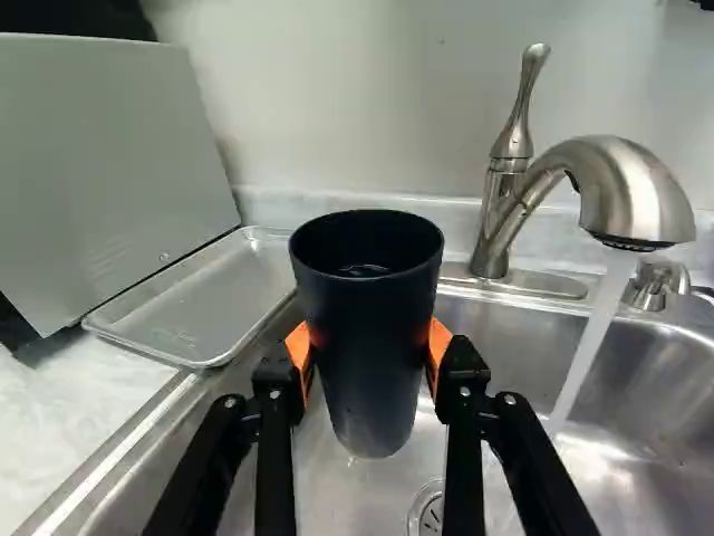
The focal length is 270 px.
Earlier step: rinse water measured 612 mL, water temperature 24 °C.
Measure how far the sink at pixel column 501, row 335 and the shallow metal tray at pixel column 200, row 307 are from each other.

437 millimetres

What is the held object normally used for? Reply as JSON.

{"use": "holding drinks"}

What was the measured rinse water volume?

The rinse water measured 612 mL.

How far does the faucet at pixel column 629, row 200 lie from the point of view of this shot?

140 millimetres

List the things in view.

There is a dark cup, a gripper, a sink with a drain, a running faucet, a metal tray and a grey panel.

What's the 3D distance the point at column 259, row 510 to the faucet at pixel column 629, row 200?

216 millimetres

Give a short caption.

Gripper holding a cup over a sink

